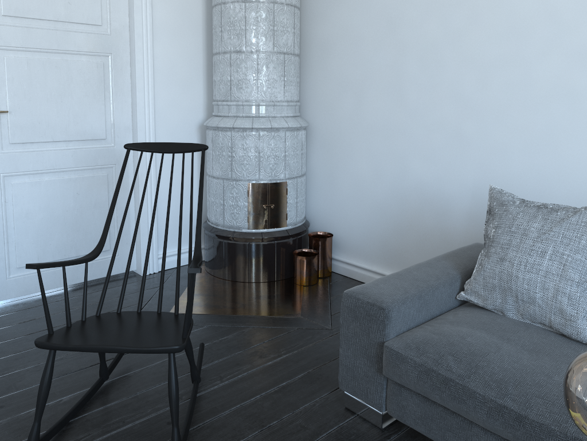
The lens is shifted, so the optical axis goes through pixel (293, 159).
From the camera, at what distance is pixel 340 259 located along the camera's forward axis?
11.5 feet

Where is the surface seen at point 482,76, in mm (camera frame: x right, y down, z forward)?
(997, -443, 2664)

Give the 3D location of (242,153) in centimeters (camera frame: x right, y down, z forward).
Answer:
(-33, -4, 327)

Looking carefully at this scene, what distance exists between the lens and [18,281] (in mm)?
3003

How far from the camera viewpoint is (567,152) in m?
2.38

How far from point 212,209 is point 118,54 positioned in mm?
1192

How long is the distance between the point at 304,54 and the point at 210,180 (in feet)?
3.68

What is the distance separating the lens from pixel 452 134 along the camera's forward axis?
2.82 meters

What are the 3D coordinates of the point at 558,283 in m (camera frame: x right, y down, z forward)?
(0.94, 0.44, 1.78)

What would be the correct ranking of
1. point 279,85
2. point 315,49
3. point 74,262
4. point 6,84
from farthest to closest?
point 315,49, point 279,85, point 6,84, point 74,262

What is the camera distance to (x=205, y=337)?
8.45 ft

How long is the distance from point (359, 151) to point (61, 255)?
200 cm

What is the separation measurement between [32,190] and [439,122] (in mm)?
2424

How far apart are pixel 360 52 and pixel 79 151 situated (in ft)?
6.21

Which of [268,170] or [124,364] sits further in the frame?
[268,170]

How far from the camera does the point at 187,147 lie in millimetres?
2333

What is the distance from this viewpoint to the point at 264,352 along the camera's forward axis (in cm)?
243

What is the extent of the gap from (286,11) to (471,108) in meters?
1.35

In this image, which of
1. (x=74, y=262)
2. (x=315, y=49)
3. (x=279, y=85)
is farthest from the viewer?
(x=315, y=49)

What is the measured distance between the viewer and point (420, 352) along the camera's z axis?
1.71 meters

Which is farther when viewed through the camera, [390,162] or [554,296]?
[390,162]

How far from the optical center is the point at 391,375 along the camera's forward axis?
5.74 feet

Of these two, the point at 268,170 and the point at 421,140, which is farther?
the point at 268,170
